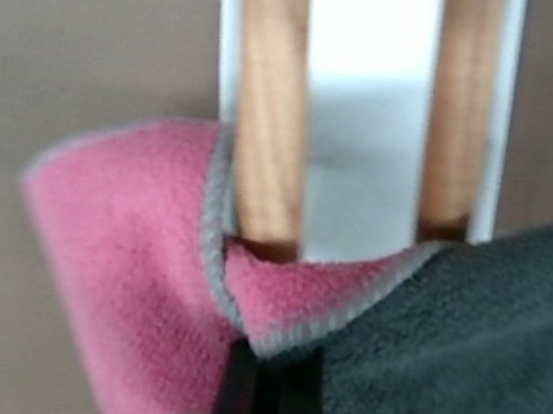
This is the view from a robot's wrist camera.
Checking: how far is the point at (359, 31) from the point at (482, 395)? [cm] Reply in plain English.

Taking depth into account, the point at (359, 31) and the point at (482, 395) are 13.5 cm apart.

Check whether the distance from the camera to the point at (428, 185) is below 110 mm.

no

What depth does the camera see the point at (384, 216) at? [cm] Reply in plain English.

From the lens, the point at (384, 216) is about 29.5 cm away.

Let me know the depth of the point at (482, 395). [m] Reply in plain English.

In camera coordinates, the point at (482, 395) has a depth of 0.190 m.

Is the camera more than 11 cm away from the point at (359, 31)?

yes

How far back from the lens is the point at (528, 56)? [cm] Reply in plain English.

The point at (528, 56) is at a depth of 26.3 cm.

